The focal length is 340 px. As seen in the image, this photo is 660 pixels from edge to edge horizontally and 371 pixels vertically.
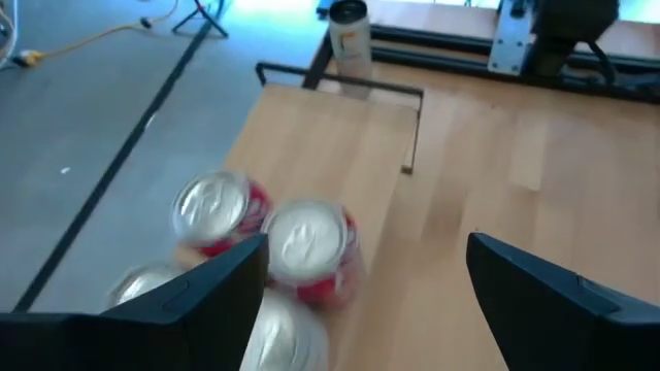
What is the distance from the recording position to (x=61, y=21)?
2181 millimetres

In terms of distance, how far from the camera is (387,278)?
1.455 ft

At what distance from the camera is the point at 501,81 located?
55.4cm

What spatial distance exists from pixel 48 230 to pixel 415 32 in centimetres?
172.4

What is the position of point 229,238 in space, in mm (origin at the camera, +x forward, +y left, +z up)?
(214, 66, -32)

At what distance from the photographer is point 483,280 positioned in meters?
0.09

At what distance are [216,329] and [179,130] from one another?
174.9 centimetres

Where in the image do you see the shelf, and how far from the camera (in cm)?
(325, 139), 37.8 cm

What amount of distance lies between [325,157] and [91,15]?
2.64m

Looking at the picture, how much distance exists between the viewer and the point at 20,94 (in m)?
1.91

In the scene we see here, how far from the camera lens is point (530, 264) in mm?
79

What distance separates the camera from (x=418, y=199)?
0.49 meters

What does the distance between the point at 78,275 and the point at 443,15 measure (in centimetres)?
160.1

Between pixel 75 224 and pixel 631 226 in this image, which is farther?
pixel 75 224

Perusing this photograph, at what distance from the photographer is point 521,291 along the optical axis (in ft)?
0.25

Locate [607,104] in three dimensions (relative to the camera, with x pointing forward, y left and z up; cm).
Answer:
(50.8, -42.3, 13.0)

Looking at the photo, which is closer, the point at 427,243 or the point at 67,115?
the point at 427,243

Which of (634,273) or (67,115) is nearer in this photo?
(634,273)
